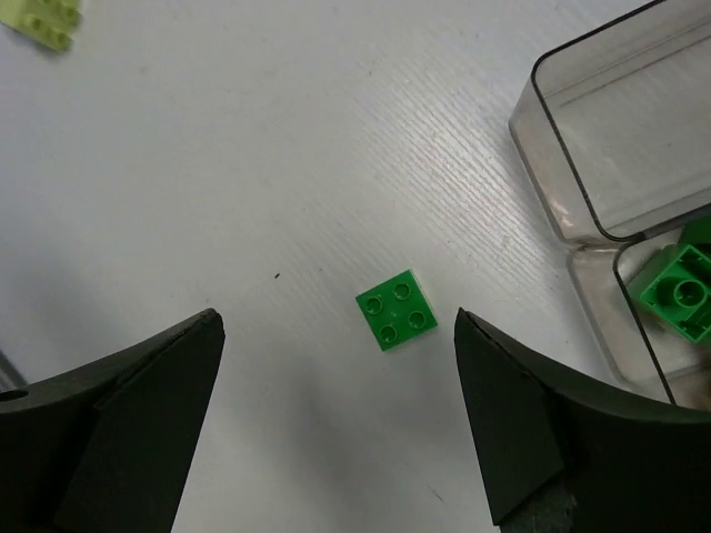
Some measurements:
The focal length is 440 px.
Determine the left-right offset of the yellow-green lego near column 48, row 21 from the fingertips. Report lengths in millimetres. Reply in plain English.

The side offset from the fingertips to the yellow-green lego near column 48, row 21 works out to 177 mm left.

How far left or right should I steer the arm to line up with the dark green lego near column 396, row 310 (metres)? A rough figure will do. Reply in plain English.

Seen from the wrist camera, the dark green lego near column 396, row 310 is offset from the fingertips by 0.03 m right.

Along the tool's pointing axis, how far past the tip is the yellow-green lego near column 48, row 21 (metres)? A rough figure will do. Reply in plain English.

The yellow-green lego near column 48, row 21 lies ahead of the gripper tips, along the gripper axis, by 0.19 m.

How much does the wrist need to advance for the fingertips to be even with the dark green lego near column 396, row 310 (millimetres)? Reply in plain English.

The forward distance from the fingertips along the tool axis to the dark green lego near column 396, row 310 is 42 mm.

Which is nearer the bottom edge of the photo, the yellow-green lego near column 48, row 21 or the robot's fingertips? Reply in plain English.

The robot's fingertips are nearer the bottom of the photo than the yellow-green lego near column 48, row 21.

